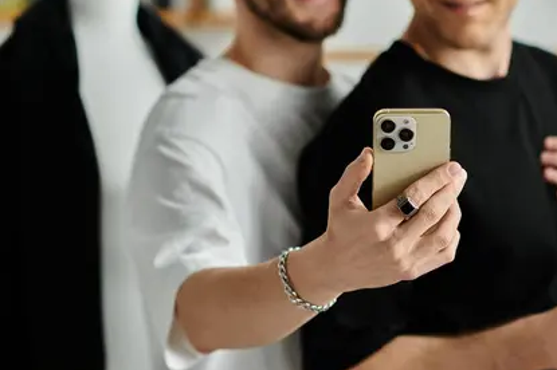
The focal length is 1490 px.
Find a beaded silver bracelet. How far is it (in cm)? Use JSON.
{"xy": [293, 291], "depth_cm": 161.2}
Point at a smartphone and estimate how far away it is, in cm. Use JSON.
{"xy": [407, 149], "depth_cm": 150.0}
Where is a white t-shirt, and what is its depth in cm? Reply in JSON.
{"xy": [227, 223], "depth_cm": 185.8}
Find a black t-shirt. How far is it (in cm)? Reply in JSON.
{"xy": [485, 267], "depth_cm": 181.4}
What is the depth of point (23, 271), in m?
2.314
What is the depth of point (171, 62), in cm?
245.3
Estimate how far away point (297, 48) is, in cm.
201.7
